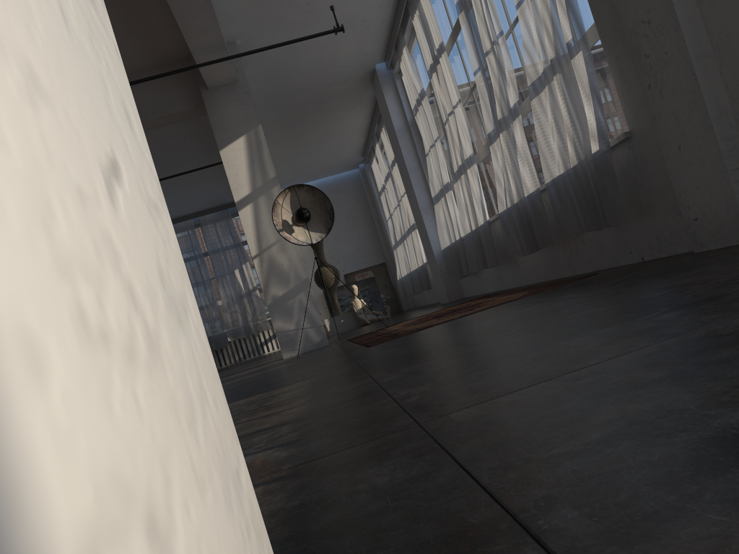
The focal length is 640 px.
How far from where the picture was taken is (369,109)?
12313mm

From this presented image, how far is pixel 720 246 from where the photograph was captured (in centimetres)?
345

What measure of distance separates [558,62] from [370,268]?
12.6 m

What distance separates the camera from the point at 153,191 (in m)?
0.25

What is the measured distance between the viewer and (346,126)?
42.5 ft

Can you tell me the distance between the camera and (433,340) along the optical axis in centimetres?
327

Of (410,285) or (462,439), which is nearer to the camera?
(462,439)

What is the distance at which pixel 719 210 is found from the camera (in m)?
3.36

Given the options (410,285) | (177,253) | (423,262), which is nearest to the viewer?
(177,253)

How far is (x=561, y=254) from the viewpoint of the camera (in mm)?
5880

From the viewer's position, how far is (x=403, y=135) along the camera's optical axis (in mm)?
10302

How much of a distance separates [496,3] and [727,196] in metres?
3.48

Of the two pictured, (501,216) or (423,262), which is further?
(423,262)

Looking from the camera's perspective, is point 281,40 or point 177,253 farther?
point 281,40

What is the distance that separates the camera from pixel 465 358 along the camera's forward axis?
209 cm

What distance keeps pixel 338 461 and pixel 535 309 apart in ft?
7.25

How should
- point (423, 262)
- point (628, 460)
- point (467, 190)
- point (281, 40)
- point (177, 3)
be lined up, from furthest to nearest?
point (423, 262), point (281, 40), point (467, 190), point (177, 3), point (628, 460)

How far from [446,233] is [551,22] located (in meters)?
4.97

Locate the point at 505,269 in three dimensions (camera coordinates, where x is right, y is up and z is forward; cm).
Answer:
(130, 26, 764)

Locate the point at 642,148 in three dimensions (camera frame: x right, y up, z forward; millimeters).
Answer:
(1579, 917, 4104)

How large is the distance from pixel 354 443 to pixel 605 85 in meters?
4.02

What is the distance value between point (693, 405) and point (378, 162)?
15279 mm

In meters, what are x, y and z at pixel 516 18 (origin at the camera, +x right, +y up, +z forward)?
(1.04, 2.37, 5.56)
